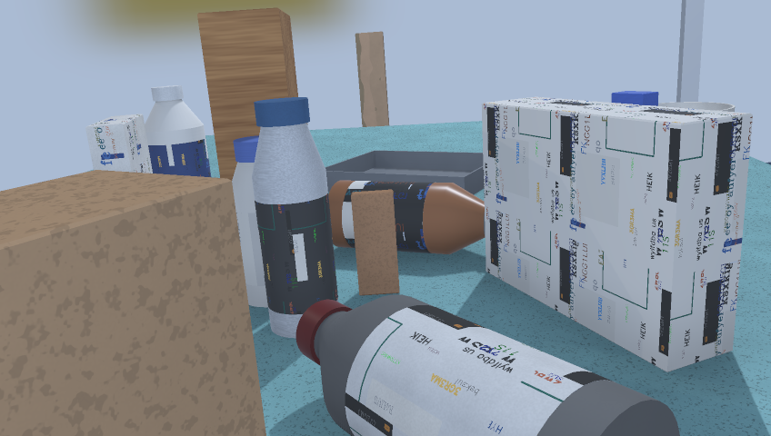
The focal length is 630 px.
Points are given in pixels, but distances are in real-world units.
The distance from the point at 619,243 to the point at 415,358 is 15.2 centimeters.
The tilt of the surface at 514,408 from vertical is 58 deg.
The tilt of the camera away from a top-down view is 75 deg.
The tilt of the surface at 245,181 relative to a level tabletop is 66 deg.
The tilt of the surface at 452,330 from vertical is 89 deg.
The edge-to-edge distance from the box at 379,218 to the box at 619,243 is 6.6 centimeters.
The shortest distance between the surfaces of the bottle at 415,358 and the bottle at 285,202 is 5.5 centimeters.
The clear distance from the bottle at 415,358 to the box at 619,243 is 9.5 centimeters.
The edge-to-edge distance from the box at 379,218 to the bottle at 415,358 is 10.5 centimeters.
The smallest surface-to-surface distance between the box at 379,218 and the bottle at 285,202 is 2.7 centimeters.
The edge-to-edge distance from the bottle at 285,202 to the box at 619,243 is 11.6 centimeters.
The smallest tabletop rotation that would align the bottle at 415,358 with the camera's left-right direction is 52 deg.
